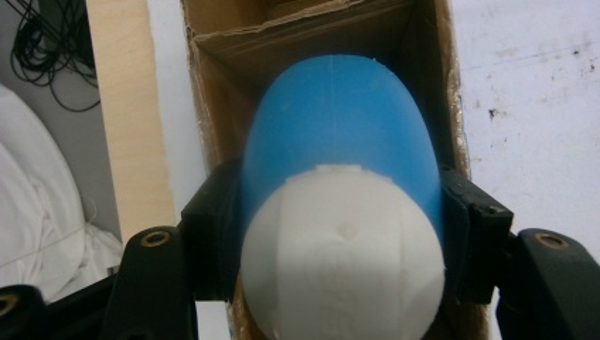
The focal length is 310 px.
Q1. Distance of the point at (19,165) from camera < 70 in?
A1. Yes.

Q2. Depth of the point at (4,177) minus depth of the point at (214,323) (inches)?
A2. Just about 29.6 in.

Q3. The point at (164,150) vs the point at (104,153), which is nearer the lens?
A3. The point at (164,150) is closer.

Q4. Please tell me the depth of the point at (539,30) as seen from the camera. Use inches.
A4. About 9.7 in.

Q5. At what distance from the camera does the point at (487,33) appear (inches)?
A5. It's roughly 9.9 in from the lens.

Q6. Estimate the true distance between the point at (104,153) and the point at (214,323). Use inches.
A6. I get 40.0 in.

